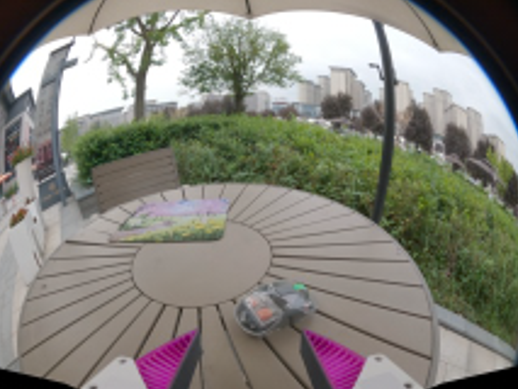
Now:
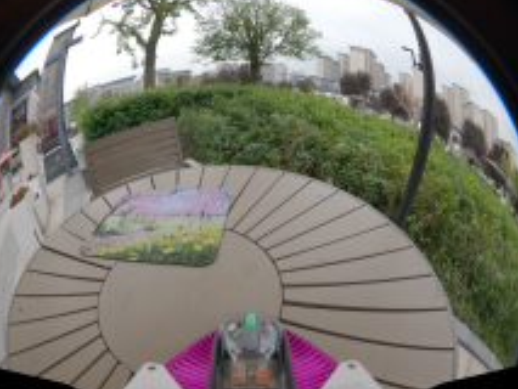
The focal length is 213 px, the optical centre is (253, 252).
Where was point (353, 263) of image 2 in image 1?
[324, 235]
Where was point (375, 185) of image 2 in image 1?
[354, 199]
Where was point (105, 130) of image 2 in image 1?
[100, 160]
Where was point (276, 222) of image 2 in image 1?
[264, 215]
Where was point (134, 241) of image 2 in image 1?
[158, 231]
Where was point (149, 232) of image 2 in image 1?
[168, 225]
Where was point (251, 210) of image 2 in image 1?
[246, 209]
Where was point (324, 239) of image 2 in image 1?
[301, 223]
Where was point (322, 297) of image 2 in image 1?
[301, 253]
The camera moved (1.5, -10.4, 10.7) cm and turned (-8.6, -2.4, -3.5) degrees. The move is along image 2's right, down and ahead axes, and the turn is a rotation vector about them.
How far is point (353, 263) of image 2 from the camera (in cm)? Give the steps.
In image 1: (324, 235)
Lens distortion: too large to triangulate
Estimated depth ≈ 29.8 cm
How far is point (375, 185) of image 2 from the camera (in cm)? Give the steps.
In image 1: (354, 199)
Lens distortion: too large to triangulate
Estimated depth ≈ 123.8 cm
